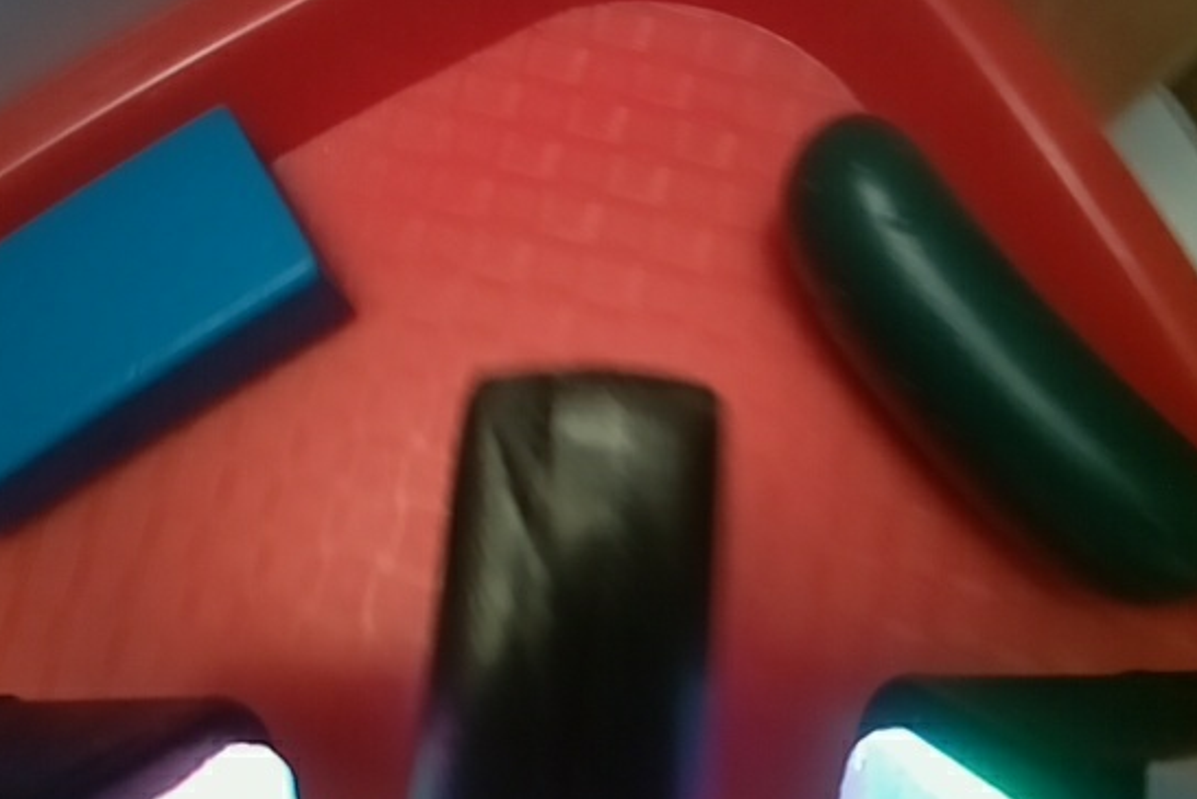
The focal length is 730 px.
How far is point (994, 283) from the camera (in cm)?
8.1
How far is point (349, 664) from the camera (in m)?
0.096
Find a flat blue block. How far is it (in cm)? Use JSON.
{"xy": [90, 336], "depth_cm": 8.8}
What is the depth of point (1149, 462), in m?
0.077
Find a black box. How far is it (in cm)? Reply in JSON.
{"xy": [570, 675], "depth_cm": 5.6}
